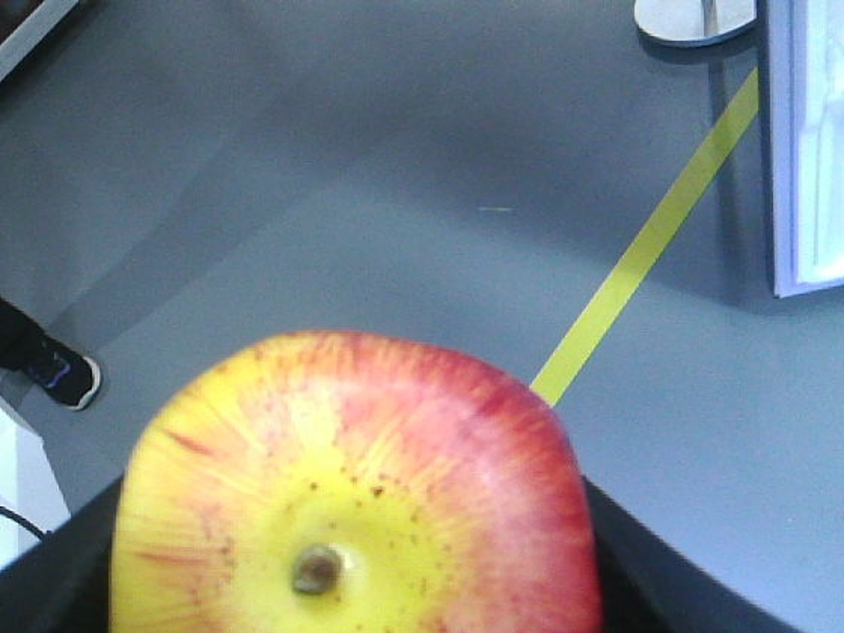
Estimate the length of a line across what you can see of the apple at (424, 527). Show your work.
Actual span ≈ 5.7 cm
Opposite edges: (116, 527), (590, 527)
Apparent span = 590 - 116 = 474 px
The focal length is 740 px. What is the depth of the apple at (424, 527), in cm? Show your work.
Distance = focal length · actual span / apparent span = 740 · 5.7 / 474 = 8.9 cm
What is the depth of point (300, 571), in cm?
8.6
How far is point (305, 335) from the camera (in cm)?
10.2
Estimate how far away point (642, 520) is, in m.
1.03
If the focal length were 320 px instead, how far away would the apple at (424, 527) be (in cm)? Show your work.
Distance = focal length · actual span / apparent span = 320 · 5.7 / 474 = 3.8 cm
